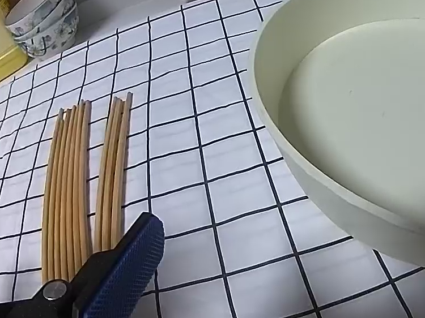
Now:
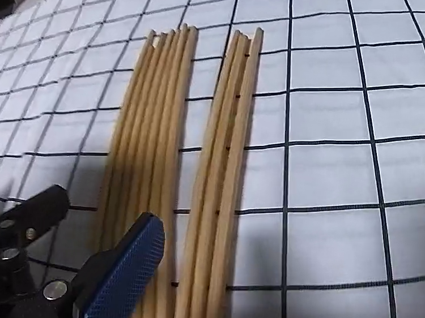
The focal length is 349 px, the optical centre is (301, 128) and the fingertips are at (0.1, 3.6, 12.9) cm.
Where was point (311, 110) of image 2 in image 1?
[163, 137]
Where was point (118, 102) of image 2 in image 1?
[46, 161]
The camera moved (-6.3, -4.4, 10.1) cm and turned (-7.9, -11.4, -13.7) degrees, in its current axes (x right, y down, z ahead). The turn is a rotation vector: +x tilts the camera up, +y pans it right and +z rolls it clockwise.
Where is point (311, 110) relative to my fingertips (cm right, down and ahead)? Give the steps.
In image 1: (163, 137)
Lens distortion: too large to triangulate
Depth by eye ≈ 20.2 cm
Right of the camera = (x - centre x) · depth / focal length = (311 - 301) · 20.2 / 349 = 0.6 cm
Down from the camera = (y - centre y) · depth / focal length = (110 - 128) · 20.2 / 349 = -1.0 cm
Offset = (right, down, depth) - fingertips = (0.6, -1.0, 20.2) - (0.1, 3.6, 12.9) = (0.5, -4.6, 7.3) cm
Between the fingers? no
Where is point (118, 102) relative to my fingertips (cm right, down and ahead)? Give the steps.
In image 1: (46, 161)
Lens distortion: too large to triangulate
Depth by eye ≈ 22.3 cm
Right of the camera ≈ -13.0 cm
Down from the camera ≈ -1.9 cm
Offset = (right, down, depth) - fingertips = (-13.0, -1.9, 22.3) - (0.1, 3.6, 12.9) = (-13.1, -5.5, 9.4) cm
Between the fingers? no
